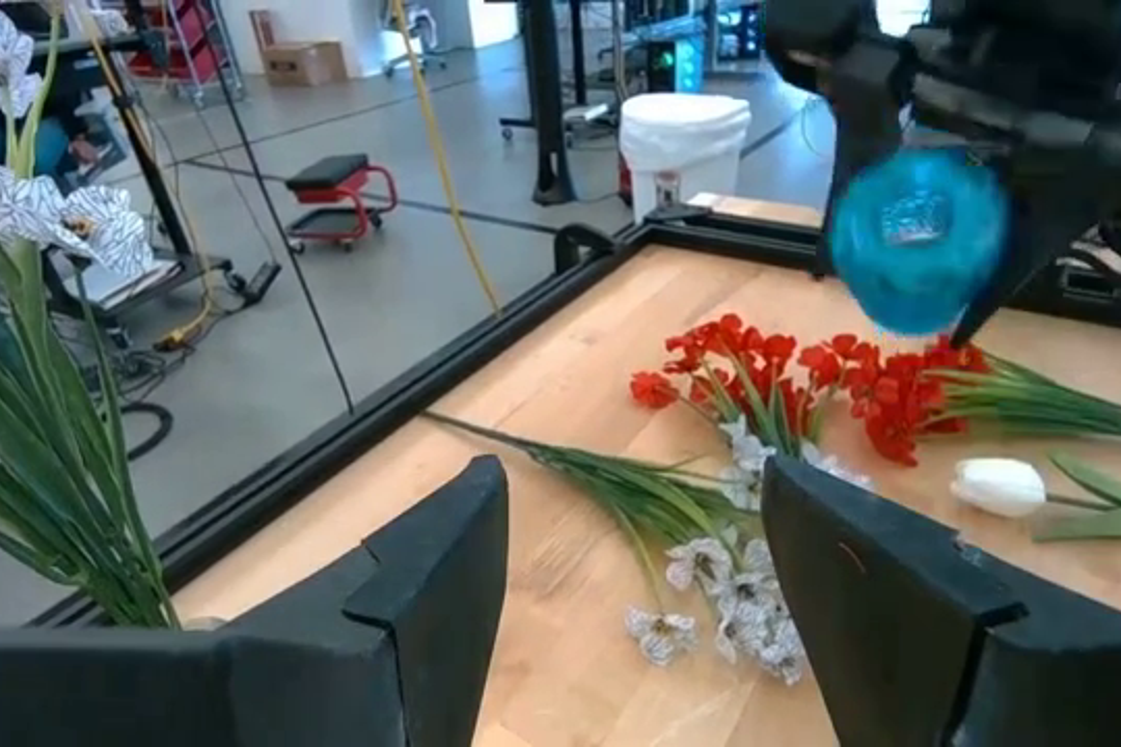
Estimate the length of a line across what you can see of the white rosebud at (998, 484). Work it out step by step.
Actual span ~ 3.2 cm
Edge pixels: (998, 459), (998, 513)
Span in pixels = 513 - 459 = 54 px
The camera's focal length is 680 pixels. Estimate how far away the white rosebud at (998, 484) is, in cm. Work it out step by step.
Distance = focal length * actual span / span in pixels = 680 * 3.2 / 54 = 40.3 cm
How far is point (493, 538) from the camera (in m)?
0.093
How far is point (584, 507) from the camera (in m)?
0.425
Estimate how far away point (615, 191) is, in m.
3.669
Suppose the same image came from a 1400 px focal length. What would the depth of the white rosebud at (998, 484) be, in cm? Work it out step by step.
Distance = focal length * actual span / span in pixels = 1400 * 3.2 / 54 = 83.0 cm
